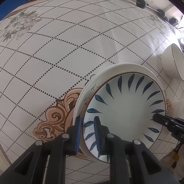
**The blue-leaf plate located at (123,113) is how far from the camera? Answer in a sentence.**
The camera depth at the blue-leaf plate located at (123,113) is 15.5 centimetres.

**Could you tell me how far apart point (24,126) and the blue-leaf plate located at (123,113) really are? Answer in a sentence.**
The distance of point (24,126) from the blue-leaf plate located at (123,113) is about 22.1 centimetres.

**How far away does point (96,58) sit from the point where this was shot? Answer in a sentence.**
Point (96,58) has a depth from the camera of 17.1 centimetres.

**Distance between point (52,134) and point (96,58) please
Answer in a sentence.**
Point (52,134) and point (96,58) sit about 18.5 centimetres from each other.

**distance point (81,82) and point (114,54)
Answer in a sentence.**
Measured point to point, point (81,82) and point (114,54) are 9.5 centimetres apart.

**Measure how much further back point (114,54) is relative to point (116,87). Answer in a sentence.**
The front-to-back separation from point (116,87) back to point (114,54) is 3.7 centimetres.

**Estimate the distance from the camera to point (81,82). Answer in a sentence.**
The estimated depth of point (81,82) from the camera is 16.8 centimetres.

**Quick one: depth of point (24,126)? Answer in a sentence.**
The camera depth at point (24,126) is 14.9 centimetres.

